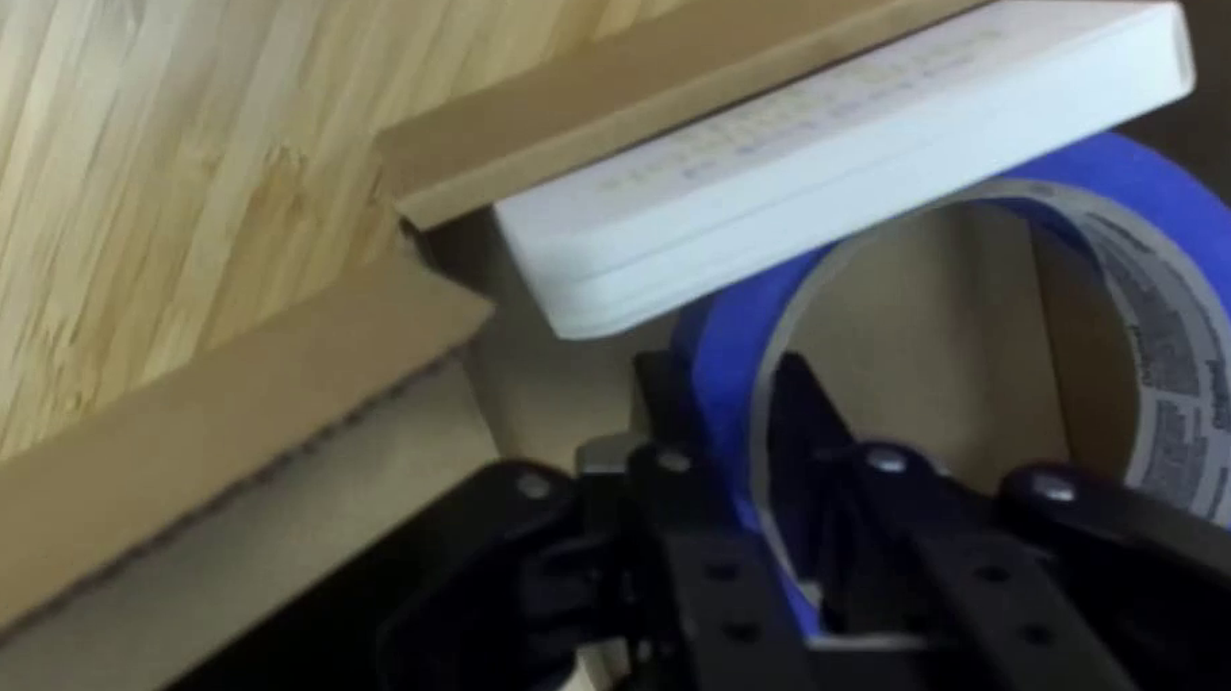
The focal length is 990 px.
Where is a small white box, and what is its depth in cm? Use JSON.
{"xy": [847, 165], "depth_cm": 13.5}
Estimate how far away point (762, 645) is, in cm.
8.6
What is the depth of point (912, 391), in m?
0.26
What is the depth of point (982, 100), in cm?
13.5
